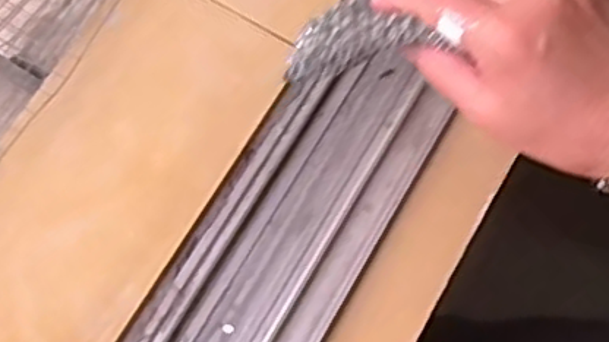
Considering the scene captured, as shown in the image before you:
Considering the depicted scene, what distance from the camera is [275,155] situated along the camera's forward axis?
46.1 centimetres

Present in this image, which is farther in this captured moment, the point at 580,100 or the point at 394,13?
the point at 394,13

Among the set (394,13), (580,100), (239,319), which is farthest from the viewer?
(239,319)

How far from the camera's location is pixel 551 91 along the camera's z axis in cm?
35.3

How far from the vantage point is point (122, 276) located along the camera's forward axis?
0.428 m

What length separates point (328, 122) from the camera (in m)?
0.470

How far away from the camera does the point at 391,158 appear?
1.537ft

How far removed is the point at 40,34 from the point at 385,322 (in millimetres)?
262

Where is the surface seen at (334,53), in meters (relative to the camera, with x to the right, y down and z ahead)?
(0.014, -0.058, 0.403)

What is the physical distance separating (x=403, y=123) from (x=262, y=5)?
4.18 inches

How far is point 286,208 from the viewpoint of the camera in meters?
0.455

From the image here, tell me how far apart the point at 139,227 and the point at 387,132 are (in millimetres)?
148

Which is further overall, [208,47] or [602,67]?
[208,47]

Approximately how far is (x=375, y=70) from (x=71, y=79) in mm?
171

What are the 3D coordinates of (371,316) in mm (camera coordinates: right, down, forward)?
(34, 75, 433)

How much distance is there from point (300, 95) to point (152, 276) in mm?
131

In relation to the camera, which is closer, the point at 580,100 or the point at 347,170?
the point at 580,100

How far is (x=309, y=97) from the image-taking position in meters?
0.470

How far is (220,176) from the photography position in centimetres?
45.1

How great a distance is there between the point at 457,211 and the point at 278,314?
109mm

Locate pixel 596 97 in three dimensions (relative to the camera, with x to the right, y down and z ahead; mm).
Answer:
(121, -31, 355)

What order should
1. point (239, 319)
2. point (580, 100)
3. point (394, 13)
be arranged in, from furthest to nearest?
1. point (239, 319)
2. point (394, 13)
3. point (580, 100)

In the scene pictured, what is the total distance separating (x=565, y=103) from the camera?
0.355 meters
